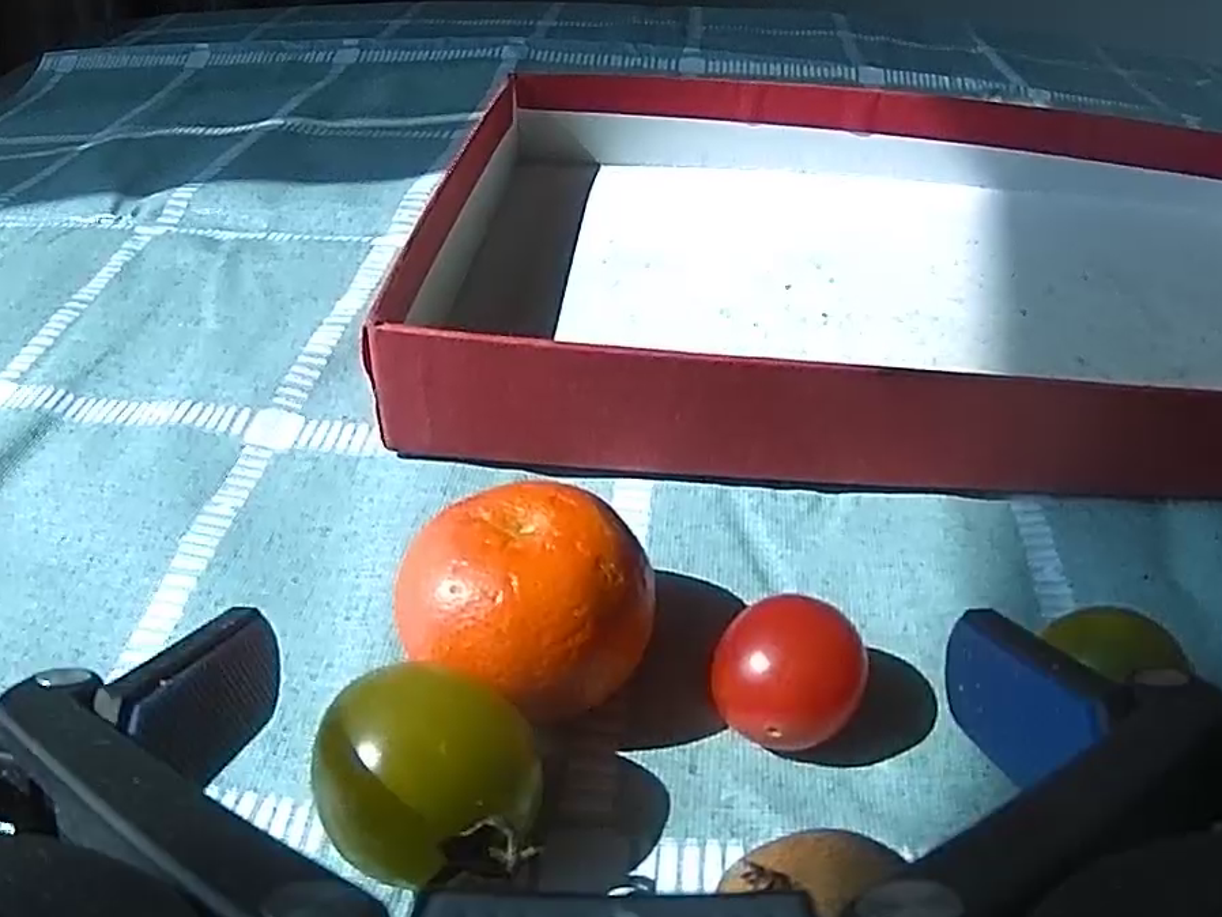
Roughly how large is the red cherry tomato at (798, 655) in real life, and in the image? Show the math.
True span ≈ 2.6 cm
Opposite edges: (750, 738), (829, 605)
Span in pixels = √((829 − 750)² + (738 − 605)²) = 155 px
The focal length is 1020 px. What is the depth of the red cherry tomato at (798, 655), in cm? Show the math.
Distance = focal length × true span ÷ span in pixels = 1020 × 2.6 ÷ 155 = 17.1 cm
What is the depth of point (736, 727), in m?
0.161
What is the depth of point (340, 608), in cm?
19.0
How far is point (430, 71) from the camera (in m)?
0.482
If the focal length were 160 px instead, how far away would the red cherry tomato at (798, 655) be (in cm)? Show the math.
Distance = focal length × true span ÷ span in pixels = 160 × 2.6 ÷ 155 = 2.7 cm
